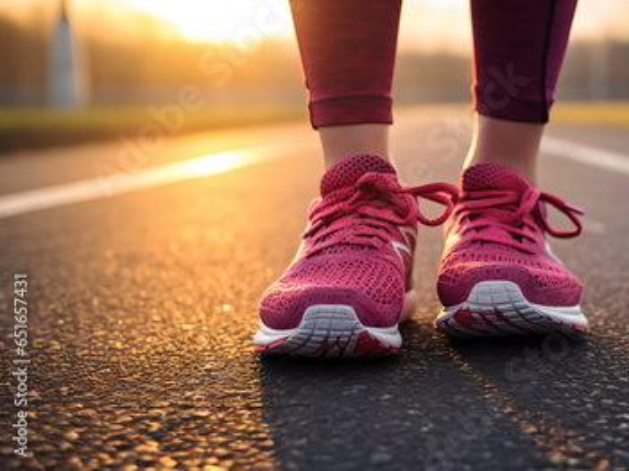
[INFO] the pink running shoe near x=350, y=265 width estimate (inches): 4
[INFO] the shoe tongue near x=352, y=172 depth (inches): 40
